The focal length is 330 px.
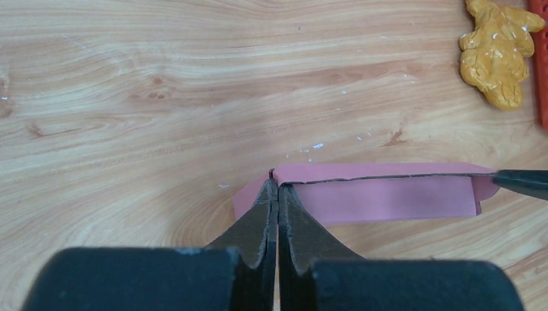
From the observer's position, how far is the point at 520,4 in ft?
1.212

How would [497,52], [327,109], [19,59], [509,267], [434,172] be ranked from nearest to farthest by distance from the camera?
[434,172], [19,59], [327,109], [509,267], [497,52]

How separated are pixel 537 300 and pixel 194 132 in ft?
1.094

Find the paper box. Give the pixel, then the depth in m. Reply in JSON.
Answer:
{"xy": [378, 196], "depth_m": 0.164}

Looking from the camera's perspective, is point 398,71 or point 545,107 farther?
point 545,107

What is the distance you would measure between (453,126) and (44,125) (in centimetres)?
32.4

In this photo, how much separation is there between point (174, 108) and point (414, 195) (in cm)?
16.1

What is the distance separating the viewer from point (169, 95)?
226 millimetres

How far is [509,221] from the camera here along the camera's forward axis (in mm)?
297

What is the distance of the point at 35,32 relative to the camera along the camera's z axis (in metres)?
0.208

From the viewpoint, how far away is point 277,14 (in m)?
0.265

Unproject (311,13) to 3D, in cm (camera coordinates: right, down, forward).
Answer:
(3.2, -12.1, 27.6)

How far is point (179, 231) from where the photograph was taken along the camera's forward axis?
21.1cm

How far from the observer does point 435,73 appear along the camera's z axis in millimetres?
306

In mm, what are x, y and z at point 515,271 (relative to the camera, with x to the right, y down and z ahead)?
(218, 104, 288)

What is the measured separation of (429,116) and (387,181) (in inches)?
6.24

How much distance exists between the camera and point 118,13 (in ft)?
0.743

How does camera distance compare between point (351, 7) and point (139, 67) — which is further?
point (351, 7)
